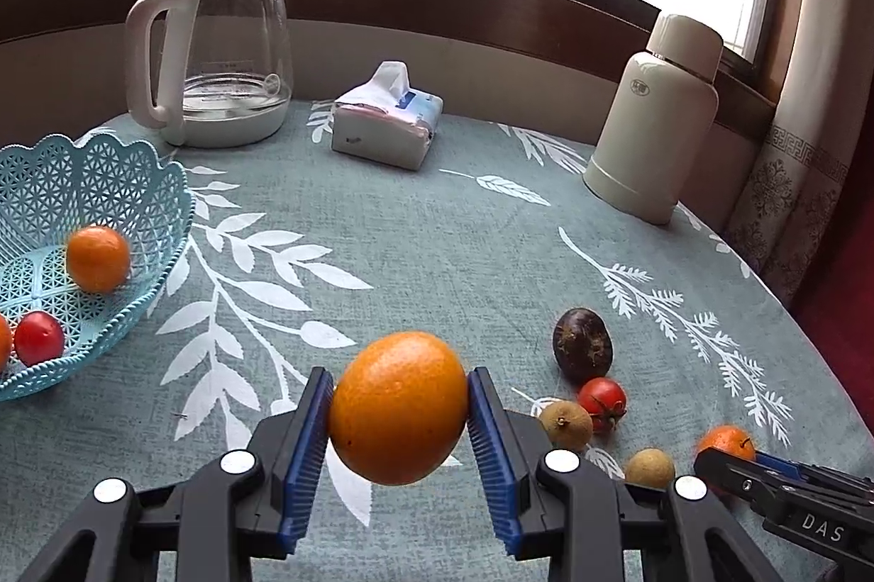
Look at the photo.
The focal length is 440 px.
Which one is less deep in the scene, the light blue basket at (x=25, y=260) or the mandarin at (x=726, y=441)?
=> The mandarin
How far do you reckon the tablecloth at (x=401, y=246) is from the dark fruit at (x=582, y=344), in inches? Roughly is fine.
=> 6in
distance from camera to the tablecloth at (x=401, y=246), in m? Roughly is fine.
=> 0.30m
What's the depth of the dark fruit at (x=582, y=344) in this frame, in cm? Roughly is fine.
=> 23cm
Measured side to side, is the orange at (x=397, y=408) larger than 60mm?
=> No
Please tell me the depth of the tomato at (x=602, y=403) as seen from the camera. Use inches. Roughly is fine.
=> 8in
